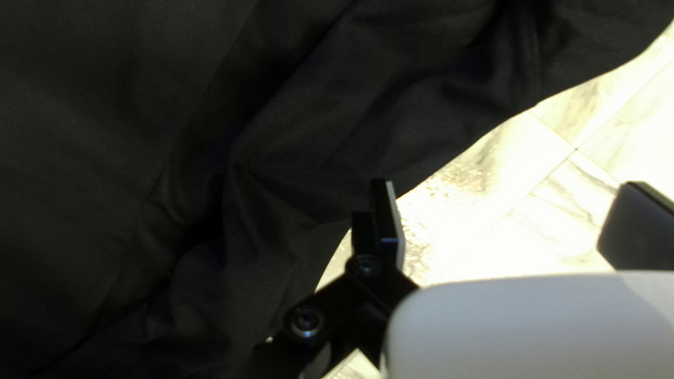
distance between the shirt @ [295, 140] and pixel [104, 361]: 22 centimeters
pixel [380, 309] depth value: 10 centimeters
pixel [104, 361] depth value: 27 centimeters
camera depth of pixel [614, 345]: 7 centimeters
